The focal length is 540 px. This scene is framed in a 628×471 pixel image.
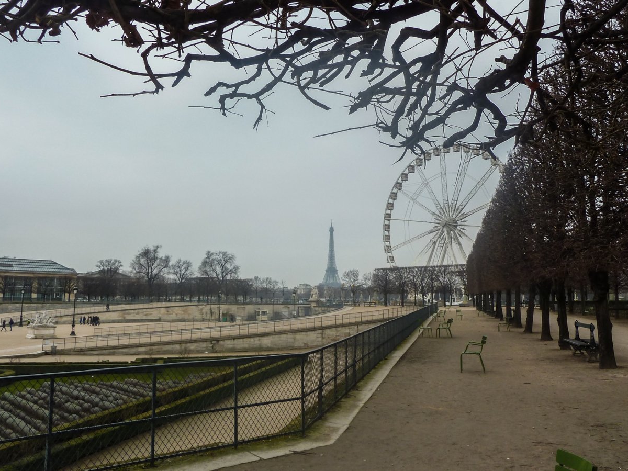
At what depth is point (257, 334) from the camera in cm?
3737

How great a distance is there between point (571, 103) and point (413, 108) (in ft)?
4.89

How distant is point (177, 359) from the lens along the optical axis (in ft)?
92.9

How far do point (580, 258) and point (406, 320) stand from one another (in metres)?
13.7

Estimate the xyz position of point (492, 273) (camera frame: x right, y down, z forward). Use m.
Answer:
(9.56, 2.06, 28.76)

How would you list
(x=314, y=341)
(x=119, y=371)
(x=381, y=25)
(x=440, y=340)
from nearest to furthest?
(x=381, y=25) < (x=119, y=371) < (x=440, y=340) < (x=314, y=341)

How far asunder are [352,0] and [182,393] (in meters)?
9.39

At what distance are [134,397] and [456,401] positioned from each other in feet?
23.9

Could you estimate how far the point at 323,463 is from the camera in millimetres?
6097

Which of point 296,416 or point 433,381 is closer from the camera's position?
point 296,416

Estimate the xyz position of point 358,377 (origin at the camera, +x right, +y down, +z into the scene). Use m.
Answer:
(0.98, 3.13, 11.90)

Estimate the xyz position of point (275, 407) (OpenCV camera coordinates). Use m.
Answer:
(-0.67, 3.00, 9.44)

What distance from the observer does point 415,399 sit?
10.1 meters

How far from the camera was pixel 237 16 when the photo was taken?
2.59 metres

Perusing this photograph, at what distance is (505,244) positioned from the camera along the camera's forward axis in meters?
22.6

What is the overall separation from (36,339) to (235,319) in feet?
113

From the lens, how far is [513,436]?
286 inches

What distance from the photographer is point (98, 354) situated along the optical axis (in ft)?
113

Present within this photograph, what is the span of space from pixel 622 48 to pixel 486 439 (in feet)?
16.2

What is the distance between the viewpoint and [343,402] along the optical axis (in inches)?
381

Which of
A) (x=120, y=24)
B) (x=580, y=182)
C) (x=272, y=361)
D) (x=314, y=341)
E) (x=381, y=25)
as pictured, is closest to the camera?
(x=120, y=24)

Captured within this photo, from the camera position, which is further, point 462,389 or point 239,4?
point 462,389
